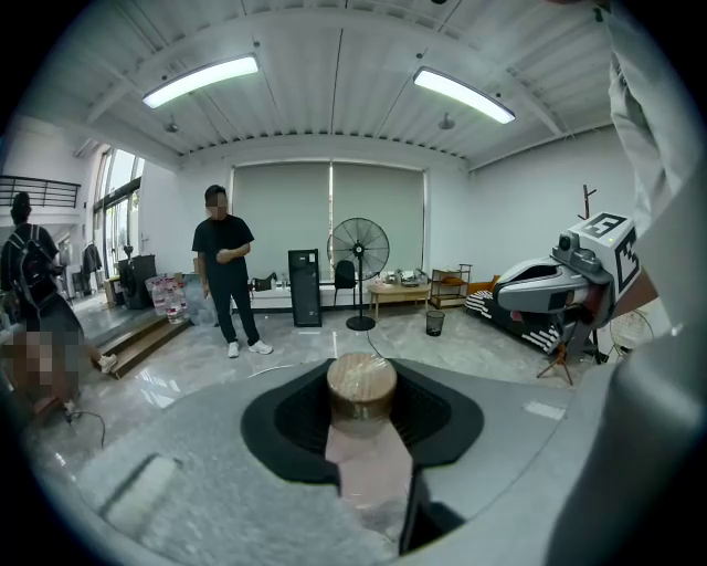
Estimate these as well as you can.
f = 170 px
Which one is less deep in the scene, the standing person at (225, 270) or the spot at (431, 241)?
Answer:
The standing person at (225, 270)
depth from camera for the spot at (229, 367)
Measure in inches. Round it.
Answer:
50in
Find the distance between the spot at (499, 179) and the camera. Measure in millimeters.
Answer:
2061mm
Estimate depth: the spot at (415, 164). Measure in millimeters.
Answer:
2485mm
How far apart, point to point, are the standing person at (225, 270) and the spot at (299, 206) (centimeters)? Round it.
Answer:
170cm
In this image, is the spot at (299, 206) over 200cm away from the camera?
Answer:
Yes
